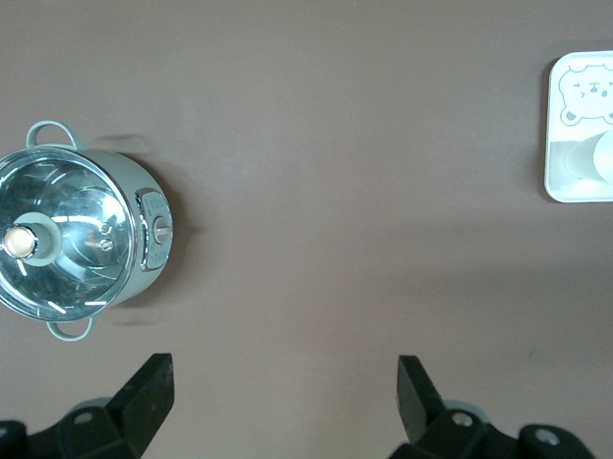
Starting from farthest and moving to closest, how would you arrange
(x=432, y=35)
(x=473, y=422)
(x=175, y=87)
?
1. (x=175, y=87)
2. (x=432, y=35)
3. (x=473, y=422)

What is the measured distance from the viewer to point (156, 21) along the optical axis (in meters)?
0.61

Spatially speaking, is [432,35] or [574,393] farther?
[574,393]

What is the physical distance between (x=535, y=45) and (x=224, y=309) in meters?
0.64

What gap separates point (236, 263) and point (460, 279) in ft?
1.22

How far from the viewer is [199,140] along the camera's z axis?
623 mm

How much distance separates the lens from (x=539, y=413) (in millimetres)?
632

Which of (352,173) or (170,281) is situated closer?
(352,173)

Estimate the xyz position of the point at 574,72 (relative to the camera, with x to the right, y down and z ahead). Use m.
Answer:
(0.401, -0.236, 0.565)

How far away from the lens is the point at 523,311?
61.5cm

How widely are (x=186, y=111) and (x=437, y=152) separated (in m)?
0.41

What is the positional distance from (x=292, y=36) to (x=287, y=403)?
61.0cm

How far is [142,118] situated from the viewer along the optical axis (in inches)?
24.60

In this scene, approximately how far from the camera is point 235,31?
0.60 meters

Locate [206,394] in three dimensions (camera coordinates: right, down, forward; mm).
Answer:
(-178, 294, 673)

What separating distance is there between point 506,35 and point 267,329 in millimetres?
598

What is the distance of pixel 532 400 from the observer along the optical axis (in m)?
0.63

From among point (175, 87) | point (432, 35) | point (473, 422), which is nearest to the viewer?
point (473, 422)

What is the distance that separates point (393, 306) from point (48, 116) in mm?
655

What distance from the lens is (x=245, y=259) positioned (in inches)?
25.18

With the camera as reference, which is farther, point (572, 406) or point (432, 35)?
point (572, 406)

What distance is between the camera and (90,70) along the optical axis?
622 mm

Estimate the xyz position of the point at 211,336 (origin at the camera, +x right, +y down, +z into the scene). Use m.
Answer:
(-0.166, 0.186, 0.660)
